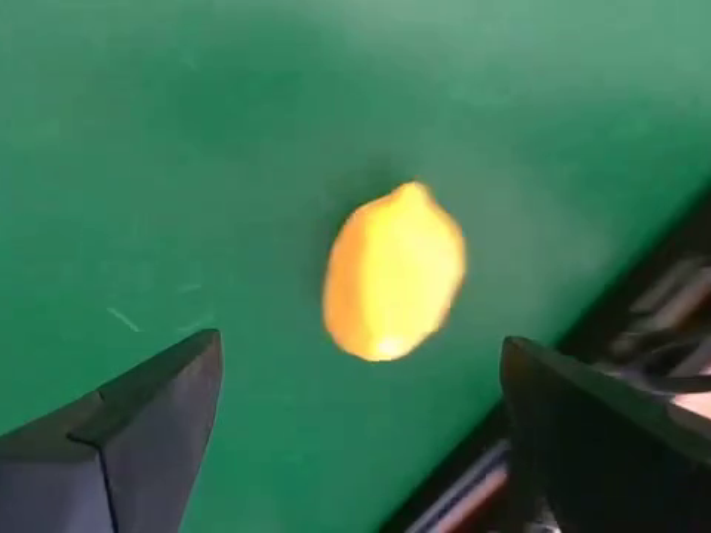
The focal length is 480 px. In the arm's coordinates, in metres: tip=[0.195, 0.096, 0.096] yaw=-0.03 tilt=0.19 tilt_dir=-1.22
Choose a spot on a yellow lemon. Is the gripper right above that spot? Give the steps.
Yellow lemon: pixel (397, 253)
Where the gripper would land: (331, 186)
Offset right in the image ≈ 0.022 m
Offset up in the image ≈ -0.013 m
Image right, in the arm's axes = (cos(yaw), sin(yaw)) = (cos(-0.03), sin(-0.03)) = (1.000, -0.030)
Image up, in the arm's axes = (-sin(yaw), cos(yaw)) = (0.030, 1.000)
Move = offset right × image right + offset up × image up = 0.022 × (1.000, -0.030) + (-0.013) × (0.030, 1.000) = (0.022, -0.014) m
Target = tip + move = (0.195, 0.096) + (0.022, -0.014) = (0.217, 0.082) m
Length of the move = √(0.022² + (-0.014)²) = 0.026 m
Lined up (within 0.02 m)? 0.026 ≥ 0.02, so no
